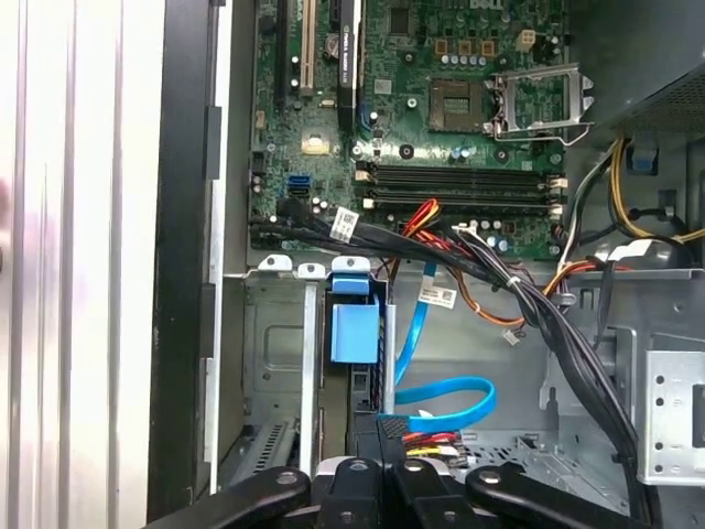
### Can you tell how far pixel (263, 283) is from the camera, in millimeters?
352 mm.

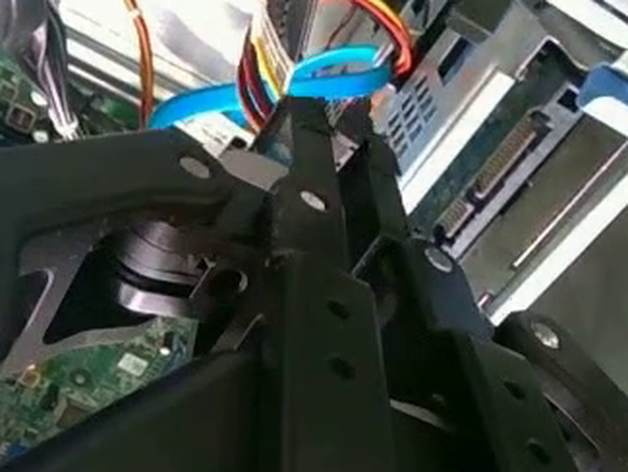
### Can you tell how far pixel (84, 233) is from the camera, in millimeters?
93 mm.

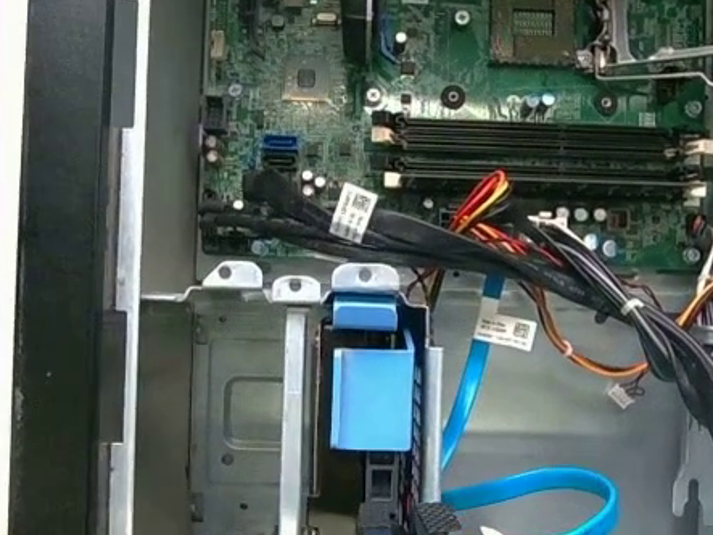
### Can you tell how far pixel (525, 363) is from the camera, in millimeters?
322 mm.

